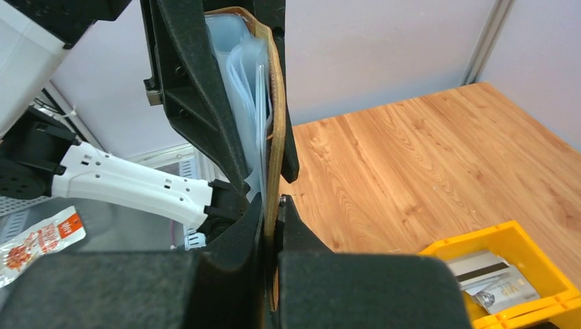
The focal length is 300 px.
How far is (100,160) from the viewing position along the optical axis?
0.387 meters

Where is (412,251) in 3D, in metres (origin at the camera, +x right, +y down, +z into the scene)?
(0.224, 0.158, 0.525)

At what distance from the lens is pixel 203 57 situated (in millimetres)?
140

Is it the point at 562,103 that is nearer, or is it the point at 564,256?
the point at 564,256

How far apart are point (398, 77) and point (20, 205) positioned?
0.957 m

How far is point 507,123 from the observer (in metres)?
0.719

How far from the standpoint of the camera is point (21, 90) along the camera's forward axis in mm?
265

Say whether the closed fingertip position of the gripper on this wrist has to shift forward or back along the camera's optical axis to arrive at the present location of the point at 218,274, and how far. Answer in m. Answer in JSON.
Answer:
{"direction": "back", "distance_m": 0.106}

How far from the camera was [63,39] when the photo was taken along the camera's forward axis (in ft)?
0.751

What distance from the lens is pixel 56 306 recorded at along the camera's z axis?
0.099 feet

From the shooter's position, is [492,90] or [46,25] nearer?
[46,25]

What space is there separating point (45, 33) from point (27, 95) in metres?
0.082

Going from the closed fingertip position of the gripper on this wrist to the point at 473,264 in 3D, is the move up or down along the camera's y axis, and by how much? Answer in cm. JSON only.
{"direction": "down", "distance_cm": 14.6}

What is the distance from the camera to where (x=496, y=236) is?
1.530 feet

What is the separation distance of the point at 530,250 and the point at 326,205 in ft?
1.093

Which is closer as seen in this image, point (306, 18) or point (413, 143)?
point (306, 18)

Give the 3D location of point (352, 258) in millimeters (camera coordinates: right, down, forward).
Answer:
(7, 11, 34)

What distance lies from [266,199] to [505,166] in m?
0.710

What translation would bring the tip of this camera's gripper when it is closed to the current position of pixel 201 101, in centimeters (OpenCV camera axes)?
(-4.3, -5.4, 1.7)

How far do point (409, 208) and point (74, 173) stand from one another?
559 millimetres

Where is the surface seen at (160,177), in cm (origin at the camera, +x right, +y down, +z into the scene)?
(-18.3, 2.2, 42.3)

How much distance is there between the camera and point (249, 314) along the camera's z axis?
0.204 feet

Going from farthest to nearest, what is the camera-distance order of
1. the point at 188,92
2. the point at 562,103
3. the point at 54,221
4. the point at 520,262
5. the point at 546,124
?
the point at 546,124
the point at 562,103
the point at 54,221
the point at 520,262
the point at 188,92

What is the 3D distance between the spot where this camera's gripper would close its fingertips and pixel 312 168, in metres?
0.527

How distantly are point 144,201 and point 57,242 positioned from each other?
32.9 cm

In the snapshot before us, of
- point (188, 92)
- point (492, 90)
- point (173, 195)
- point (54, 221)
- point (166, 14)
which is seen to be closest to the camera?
point (166, 14)

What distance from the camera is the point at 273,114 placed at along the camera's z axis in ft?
0.375
